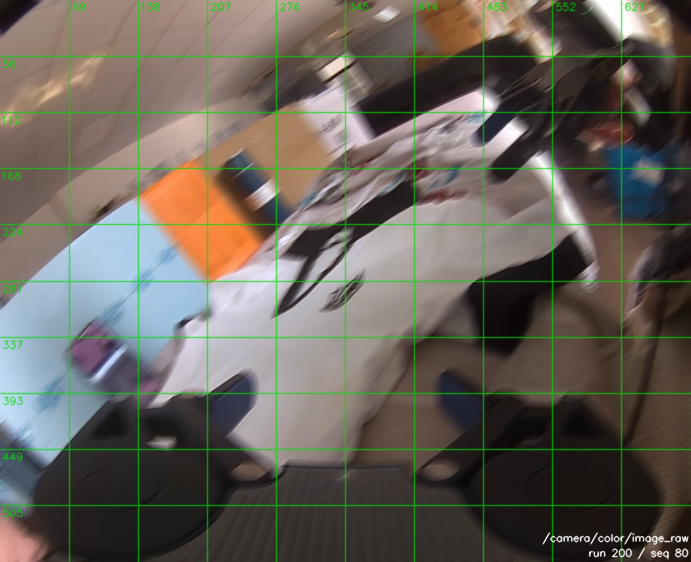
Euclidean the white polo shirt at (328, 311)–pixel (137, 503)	23.2 cm
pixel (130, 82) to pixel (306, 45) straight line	377.1 cm
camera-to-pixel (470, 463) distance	6.0 cm
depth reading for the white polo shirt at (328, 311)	27.0 cm
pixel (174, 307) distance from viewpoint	53.6 cm
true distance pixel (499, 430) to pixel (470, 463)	1.8 cm
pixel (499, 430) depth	7.2 cm
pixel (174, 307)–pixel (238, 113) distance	623.9 cm
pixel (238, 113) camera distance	529.9 cm
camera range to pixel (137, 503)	4.1 cm
